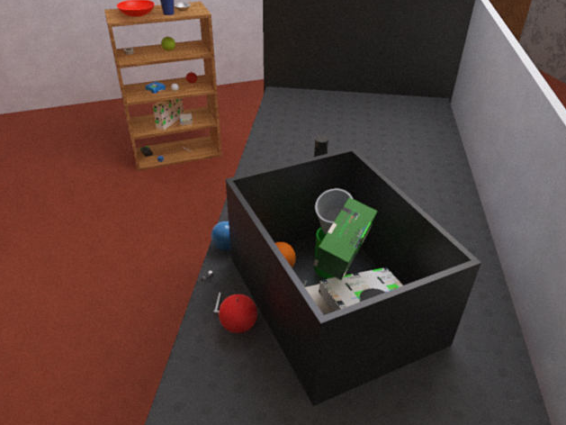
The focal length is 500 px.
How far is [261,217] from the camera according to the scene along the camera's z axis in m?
1.08

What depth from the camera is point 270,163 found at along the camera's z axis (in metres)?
1.45

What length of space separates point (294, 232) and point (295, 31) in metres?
0.88

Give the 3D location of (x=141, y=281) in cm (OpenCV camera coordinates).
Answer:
(-65.0, 31.7, 228.1)

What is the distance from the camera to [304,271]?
3.600 ft

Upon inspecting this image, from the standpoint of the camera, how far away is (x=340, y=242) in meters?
0.86

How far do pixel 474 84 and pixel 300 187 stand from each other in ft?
2.58

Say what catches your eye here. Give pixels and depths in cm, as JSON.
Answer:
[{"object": "box", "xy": [345, 239], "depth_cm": 86.4}, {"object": "ball", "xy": [221, 236], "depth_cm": 110.9}]

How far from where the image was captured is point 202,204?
2739 millimetres

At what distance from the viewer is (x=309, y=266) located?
1.11 m

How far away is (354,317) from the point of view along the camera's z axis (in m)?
0.74

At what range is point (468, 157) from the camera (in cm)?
152.8

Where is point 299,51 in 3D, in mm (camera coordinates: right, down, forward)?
(58, -573, 1767)

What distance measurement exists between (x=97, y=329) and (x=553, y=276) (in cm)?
176.0

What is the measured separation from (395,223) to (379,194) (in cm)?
7.2

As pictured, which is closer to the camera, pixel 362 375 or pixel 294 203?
pixel 362 375

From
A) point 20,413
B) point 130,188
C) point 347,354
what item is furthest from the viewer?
point 130,188
